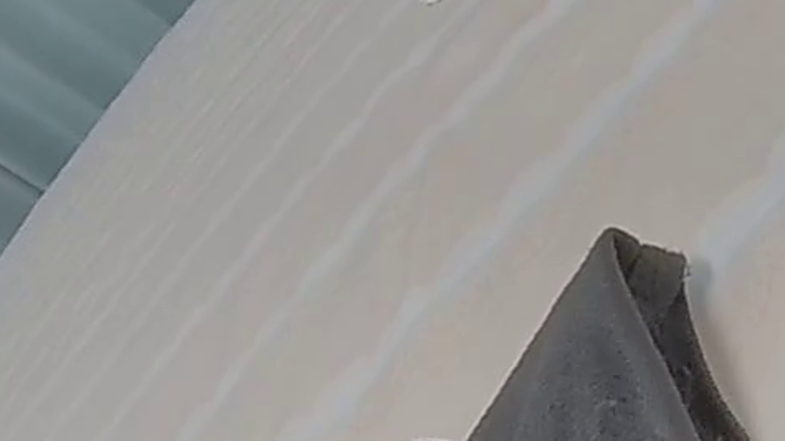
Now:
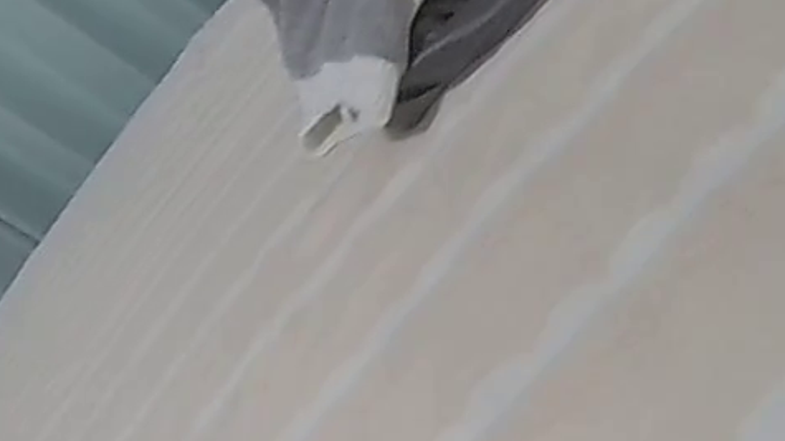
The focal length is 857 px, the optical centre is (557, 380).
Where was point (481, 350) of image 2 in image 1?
[768, 104]
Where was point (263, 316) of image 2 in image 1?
[391, 153]
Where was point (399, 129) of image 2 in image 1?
out of view
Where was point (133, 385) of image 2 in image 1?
[202, 268]
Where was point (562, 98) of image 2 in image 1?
out of view
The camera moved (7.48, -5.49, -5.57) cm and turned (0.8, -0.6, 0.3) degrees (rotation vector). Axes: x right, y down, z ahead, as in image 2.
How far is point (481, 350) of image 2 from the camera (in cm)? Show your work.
Match in image 1: (768, 104)
Lens distortion: too large to triangulate
Depth ≈ 25.3 cm
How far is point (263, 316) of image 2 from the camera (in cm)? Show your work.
Match in image 1: (391, 153)
Lens distortion: too large to triangulate
Depth ≈ 38.8 cm
